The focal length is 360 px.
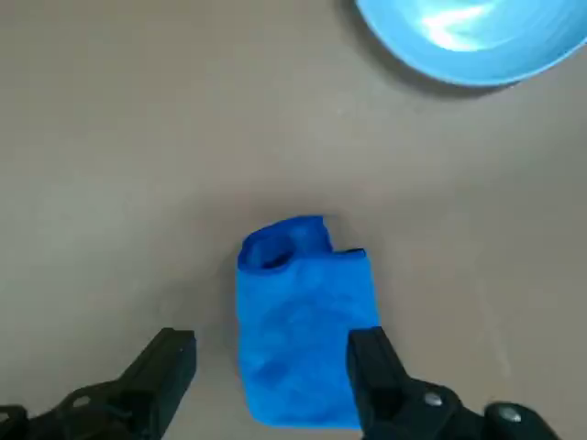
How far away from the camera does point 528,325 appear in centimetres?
30.1

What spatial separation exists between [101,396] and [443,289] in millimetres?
269

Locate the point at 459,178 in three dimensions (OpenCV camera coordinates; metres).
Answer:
(0.129, -0.036, 0.279)

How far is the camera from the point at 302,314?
264 millimetres

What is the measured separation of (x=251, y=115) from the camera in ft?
0.89

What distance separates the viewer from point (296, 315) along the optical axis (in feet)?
0.87

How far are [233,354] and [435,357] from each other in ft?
0.57

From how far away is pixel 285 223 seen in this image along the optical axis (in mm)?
276

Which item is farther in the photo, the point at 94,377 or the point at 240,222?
the point at 94,377

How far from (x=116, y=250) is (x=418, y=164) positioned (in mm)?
254

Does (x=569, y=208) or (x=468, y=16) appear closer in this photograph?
(x=468, y=16)

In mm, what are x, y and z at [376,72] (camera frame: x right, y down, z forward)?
(60, -114, 266)

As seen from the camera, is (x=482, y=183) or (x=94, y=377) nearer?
(x=482, y=183)

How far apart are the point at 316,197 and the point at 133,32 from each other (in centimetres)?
18.5

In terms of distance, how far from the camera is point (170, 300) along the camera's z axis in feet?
0.98

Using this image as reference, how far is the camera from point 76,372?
1.027 feet

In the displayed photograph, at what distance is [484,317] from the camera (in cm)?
30.0

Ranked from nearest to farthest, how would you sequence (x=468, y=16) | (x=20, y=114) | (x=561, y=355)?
(x=468, y=16)
(x=20, y=114)
(x=561, y=355)

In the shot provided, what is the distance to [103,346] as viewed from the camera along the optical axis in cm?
30.8

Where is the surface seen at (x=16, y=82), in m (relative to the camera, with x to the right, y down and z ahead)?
(-0.214, -0.109, 0.269)

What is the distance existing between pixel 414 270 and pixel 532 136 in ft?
0.46

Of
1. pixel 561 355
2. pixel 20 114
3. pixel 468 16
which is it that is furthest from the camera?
pixel 561 355

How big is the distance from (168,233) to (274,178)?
9.8cm
